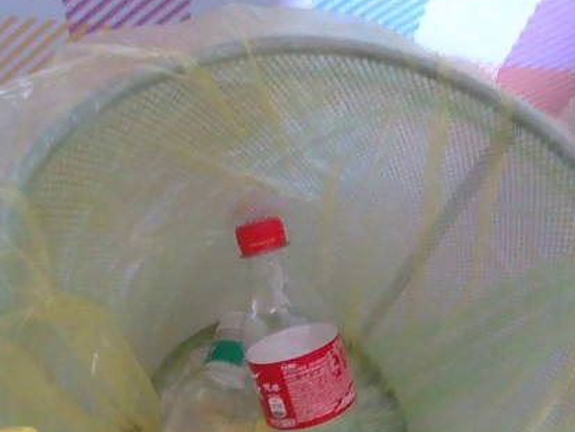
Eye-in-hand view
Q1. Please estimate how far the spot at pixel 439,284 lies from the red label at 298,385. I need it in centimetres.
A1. 10.9 centimetres

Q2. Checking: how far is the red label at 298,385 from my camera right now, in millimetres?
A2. About 321 millimetres from the camera.

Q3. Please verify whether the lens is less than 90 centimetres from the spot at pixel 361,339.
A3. Yes

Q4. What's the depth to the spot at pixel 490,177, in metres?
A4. The depth is 0.280 metres.

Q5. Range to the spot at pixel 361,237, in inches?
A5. It's roughly 14.0 inches from the lens.

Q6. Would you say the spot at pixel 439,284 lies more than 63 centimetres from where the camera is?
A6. No

